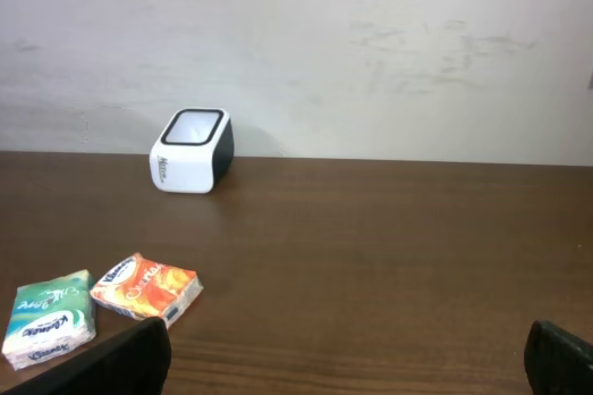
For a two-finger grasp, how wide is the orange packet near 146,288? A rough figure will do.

2 inches

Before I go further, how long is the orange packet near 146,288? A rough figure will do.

3 inches

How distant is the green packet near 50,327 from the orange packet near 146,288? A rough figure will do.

3 inches

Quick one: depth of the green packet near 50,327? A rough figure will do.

11 inches

